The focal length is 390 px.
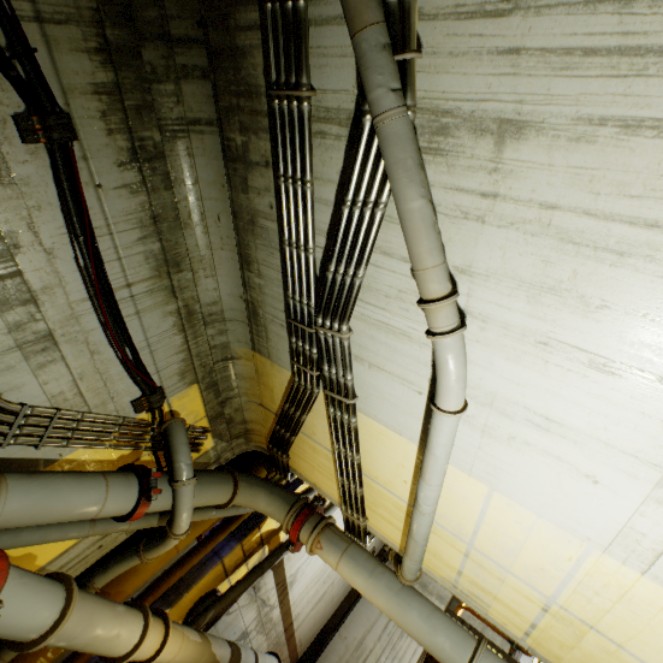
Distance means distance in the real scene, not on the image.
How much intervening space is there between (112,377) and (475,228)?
4171 mm

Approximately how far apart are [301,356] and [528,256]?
109 inches

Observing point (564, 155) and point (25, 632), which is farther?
point (25, 632)

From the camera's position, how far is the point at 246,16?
10.7 feet

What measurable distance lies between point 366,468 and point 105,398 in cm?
323

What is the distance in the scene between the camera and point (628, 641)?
3.22 meters

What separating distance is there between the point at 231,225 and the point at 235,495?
3.89 metres

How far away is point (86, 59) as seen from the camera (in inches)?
135

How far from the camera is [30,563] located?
180 inches

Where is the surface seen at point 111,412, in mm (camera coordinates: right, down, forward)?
(-2604, 967, 4674)

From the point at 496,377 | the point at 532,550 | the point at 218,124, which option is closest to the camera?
the point at 496,377

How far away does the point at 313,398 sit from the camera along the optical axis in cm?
479

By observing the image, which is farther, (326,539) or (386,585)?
(326,539)

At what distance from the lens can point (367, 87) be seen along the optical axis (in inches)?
98.9

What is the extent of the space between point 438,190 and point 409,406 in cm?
208

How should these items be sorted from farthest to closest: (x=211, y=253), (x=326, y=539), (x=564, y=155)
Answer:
(x=326, y=539), (x=211, y=253), (x=564, y=155)

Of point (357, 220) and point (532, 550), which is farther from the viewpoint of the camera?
point (532, 550)

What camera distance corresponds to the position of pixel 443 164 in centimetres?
265

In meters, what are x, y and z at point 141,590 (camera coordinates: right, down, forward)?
(-3.33, 4.56, 6.76)

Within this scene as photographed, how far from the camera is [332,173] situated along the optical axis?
3316mm

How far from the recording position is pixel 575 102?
205 cm

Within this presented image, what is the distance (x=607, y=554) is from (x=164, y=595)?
288 inches

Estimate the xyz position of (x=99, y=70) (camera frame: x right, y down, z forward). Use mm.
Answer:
(-1980, -2230, 3508)
